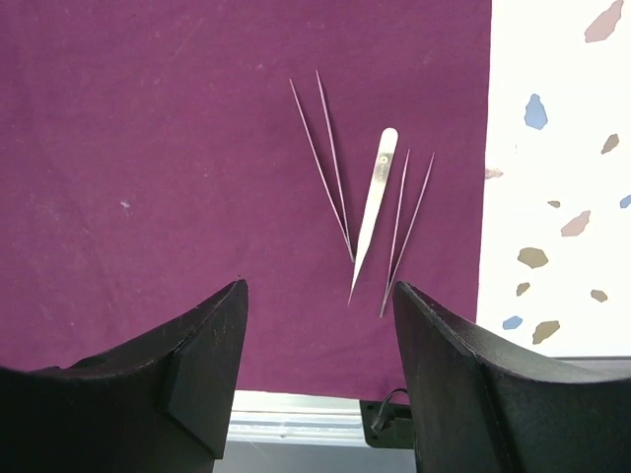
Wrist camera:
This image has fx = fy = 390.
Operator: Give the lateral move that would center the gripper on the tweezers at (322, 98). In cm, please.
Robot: Right 0.1 centimetres
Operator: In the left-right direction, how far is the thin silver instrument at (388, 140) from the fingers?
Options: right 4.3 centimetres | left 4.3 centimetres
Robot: right 4.3 centimetres
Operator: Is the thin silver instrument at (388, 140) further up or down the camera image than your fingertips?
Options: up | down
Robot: up
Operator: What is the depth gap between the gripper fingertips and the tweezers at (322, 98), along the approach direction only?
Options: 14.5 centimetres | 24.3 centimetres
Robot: 14.5 centimetres
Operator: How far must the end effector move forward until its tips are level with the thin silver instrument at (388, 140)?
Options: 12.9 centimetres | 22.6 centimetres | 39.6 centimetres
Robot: 12.9 centimetres
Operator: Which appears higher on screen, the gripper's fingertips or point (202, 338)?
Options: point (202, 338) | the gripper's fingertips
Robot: the gripper's fingertips
